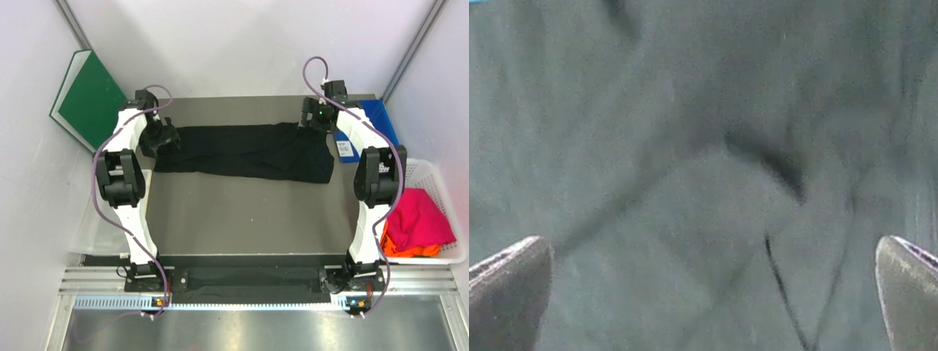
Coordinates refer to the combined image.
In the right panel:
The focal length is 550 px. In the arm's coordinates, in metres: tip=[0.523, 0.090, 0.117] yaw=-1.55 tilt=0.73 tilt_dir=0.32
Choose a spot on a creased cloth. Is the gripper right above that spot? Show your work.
Creased cloth: at (700, 254)
Going straight down, the gripper lands at: (767, 186)
Offset right in the image ≈ -0.031 m
Offset up in the image ≈ -0.034 m
Image right, in the arm's axes = (cos(yaw), sin(yaw)) = (cos(-1.55), sin(-1.55)) = (0.021, -1.000)
Image up, in the arm's axes = (-sin(yaw), cos(yaw)) = (1.000, 0.021)
Move = offset right × image right + offset up × image up = -0.031 × (0.021, -1.000) + (-0.034) × (1.000, 0.021) = (-0.035, 0.030) m
Target = tip + move = (0.523, 0.090) + (-0.035, 0.030) = (0.488, 0.120) m
Length of the move = √((-0.035)² + 0.030²) = 0.046 m
Lined up (within 0.02 m)? 0.046 ≥ 0.02, so no
